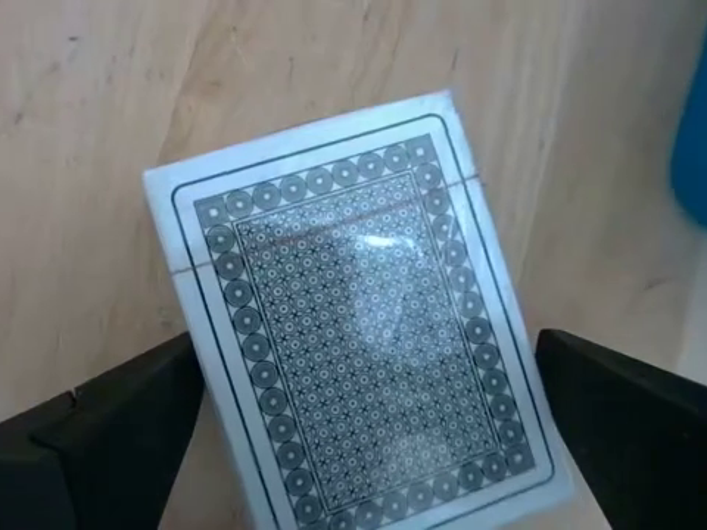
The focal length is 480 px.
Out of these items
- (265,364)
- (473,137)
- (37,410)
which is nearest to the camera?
(37,410)

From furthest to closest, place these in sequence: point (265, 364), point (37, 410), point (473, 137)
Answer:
point (473, 137) > point (265, 364) > point (37, 410)

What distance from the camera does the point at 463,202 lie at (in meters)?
0.094

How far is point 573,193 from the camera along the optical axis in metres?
0.120

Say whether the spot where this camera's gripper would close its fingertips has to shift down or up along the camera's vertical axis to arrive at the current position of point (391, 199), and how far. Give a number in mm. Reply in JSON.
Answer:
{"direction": "up", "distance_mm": 31}

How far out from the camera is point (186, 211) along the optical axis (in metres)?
0.084

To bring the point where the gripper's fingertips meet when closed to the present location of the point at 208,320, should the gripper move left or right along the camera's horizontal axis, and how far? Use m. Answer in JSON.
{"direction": "left", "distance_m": 0.029}

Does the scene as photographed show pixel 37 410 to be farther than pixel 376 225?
No

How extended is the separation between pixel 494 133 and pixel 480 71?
15 millimetres

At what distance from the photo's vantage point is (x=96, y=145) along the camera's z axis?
3.91 inches

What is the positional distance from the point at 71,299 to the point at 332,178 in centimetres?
6.1

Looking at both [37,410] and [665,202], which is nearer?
[37,410]

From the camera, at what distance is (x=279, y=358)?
8.6 centimetres

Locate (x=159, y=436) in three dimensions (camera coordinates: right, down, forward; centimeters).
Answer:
(-3.4, 3.0, 8.1)

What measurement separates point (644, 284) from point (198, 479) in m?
0.115

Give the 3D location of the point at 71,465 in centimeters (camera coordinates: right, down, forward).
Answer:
(-3.6, 2.5, 5.7)

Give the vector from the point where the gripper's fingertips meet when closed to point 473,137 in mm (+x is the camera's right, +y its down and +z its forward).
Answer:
(25, -49, 6)

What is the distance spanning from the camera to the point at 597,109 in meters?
0.122

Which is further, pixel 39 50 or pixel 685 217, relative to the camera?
pixel 685 217

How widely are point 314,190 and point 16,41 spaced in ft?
0.243

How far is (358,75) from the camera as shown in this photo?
0.111 m

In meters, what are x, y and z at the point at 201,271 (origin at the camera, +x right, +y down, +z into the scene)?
(-0.027, 0.001, 0.084)

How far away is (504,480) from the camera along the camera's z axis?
0.094 m

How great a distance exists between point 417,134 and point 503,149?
3.4 centimetres

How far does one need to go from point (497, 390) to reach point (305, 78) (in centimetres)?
7.9

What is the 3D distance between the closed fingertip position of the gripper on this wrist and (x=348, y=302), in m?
0.025

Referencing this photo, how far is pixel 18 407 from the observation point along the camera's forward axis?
0.306ft
